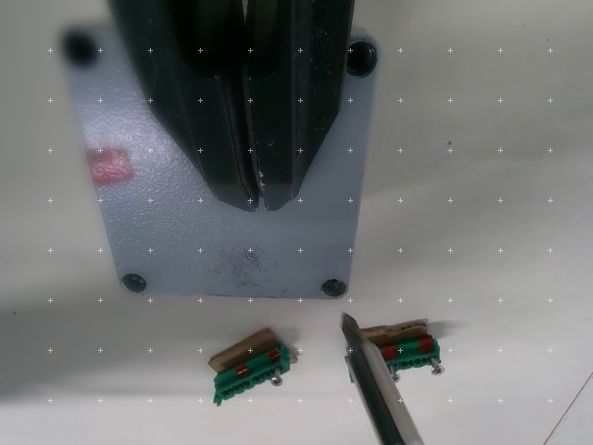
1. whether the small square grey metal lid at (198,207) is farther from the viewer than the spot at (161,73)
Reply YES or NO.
YES
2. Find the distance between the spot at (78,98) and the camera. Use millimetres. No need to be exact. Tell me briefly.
90 millimeters from the camera.
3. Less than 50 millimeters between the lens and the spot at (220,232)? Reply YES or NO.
NO
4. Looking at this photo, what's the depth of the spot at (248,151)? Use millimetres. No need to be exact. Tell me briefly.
The depth is 84 millimeters.
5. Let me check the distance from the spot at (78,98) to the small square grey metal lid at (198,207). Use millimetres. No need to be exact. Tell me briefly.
Close to 38 millimeters.
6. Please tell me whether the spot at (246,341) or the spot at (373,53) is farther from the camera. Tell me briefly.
That's the spot at (246,341).
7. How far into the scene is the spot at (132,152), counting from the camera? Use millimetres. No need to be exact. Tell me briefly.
Estimated at 97 millimeters.
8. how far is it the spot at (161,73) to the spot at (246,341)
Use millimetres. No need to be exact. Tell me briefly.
I get 171 millimeters.
